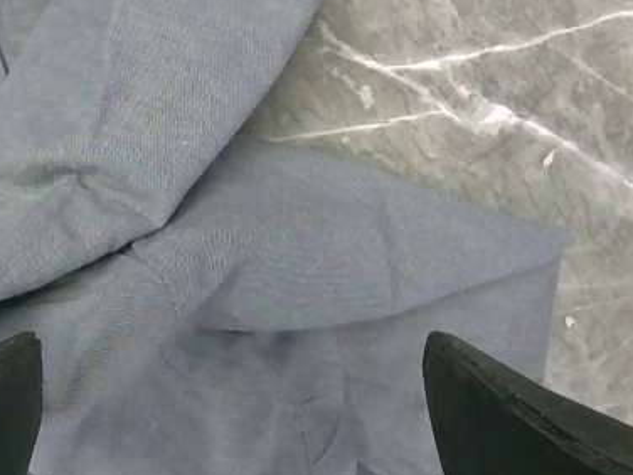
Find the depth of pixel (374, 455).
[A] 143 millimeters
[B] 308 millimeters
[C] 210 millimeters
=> [B]
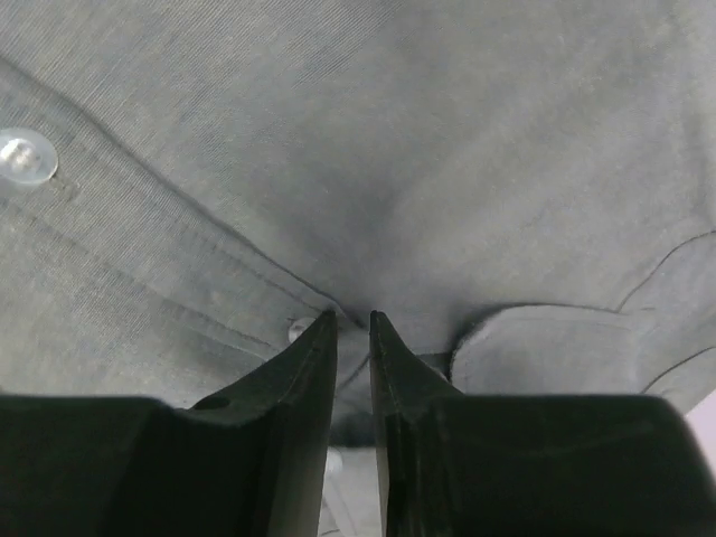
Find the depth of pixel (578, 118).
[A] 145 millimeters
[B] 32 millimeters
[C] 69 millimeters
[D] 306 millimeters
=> [A]
